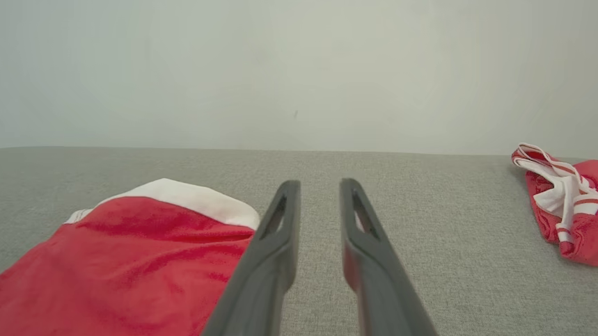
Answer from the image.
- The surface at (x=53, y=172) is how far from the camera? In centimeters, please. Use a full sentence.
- The photo places the surface at (x=53, y=172) at a depth of 45.3cm.
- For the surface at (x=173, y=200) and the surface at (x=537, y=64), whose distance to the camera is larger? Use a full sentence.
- Comparing the surface at (x=173, y=200) with the surface at (x=537, y=64), the object at greater depth is the surface at (x=537, y=64).
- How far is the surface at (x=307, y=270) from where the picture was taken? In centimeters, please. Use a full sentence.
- Along the camera's viewing axis, the surface at (x=307, y=270) is 25.9cm out.
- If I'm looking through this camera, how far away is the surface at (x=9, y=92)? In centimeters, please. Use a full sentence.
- The z-distance from the camera to the surface at (x=9, y=92) is 75.6cm.
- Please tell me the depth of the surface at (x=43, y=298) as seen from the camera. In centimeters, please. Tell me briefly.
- The camera is separated from the surface at (x=43, y=298) by 20.2cm.
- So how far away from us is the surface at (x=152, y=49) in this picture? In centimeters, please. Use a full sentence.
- Relative to the camera, the surface at (x=152, y=49) sits at a depth of 65.5cm.
